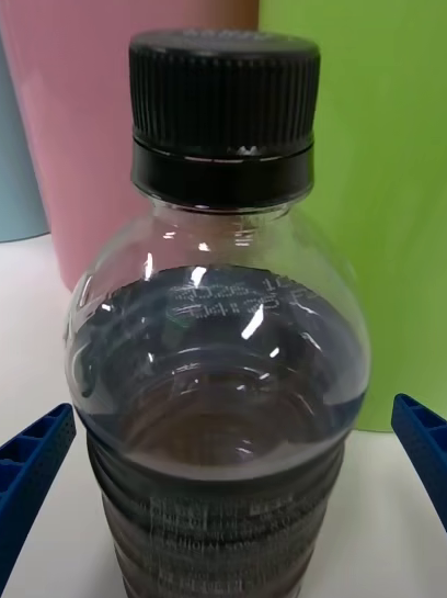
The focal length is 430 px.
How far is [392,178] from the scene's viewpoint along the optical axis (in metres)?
0.15

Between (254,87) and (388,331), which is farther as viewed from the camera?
(388,331)

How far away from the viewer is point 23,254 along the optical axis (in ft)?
1.16

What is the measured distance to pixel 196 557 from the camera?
9.8 centimetres

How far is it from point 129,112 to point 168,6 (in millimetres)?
50

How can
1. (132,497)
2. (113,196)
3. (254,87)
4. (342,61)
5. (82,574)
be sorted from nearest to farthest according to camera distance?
(254,87) → (132,497) → (342,61) → (82,574) → (113,196)

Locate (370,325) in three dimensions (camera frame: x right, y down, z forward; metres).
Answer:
(0.064, 0.011, 0.187)

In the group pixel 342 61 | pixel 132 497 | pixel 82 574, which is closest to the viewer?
pixel 132 497

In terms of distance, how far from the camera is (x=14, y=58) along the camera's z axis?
0.21 m

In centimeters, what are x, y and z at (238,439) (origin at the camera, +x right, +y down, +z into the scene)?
(0.3, 2.6, 8.0)

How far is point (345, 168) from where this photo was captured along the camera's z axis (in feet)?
0.51

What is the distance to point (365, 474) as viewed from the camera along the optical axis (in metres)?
0.21

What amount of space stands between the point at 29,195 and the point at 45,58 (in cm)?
16.8

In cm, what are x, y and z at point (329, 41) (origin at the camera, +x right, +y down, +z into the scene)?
(3.4, -8.4, 13.7)

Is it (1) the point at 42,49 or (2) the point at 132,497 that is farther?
(1) the point at 42,49

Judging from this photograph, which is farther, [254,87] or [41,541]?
[41,541]

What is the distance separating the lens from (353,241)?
0.17m

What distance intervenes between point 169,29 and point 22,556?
0.23 metres

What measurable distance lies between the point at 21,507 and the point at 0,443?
0.416ft

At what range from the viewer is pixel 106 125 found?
0.22 metres

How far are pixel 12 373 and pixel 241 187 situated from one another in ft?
0.74

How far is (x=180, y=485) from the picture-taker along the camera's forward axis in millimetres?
80

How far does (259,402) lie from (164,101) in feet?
0.18
